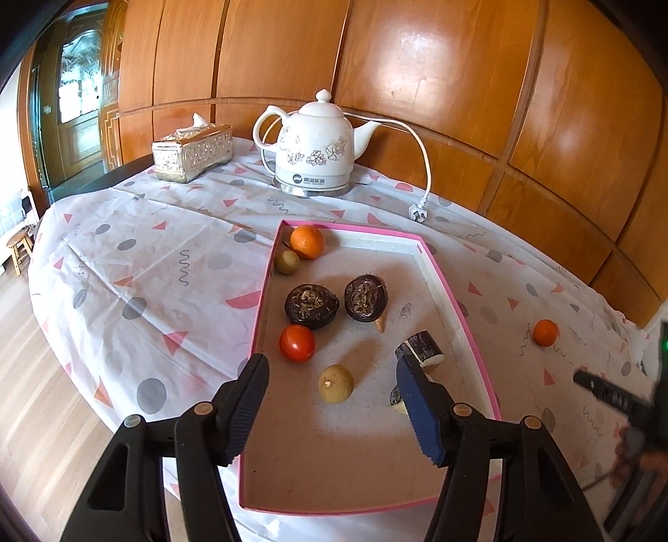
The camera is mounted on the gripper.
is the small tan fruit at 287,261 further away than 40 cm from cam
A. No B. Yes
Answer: A. No
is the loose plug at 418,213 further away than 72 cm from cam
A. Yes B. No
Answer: B. No
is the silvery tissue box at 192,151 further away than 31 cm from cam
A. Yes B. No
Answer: A. Yes
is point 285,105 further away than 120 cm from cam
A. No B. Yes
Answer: A. No
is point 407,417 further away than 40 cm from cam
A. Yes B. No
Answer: B. No
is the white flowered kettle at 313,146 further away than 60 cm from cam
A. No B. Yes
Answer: A. No
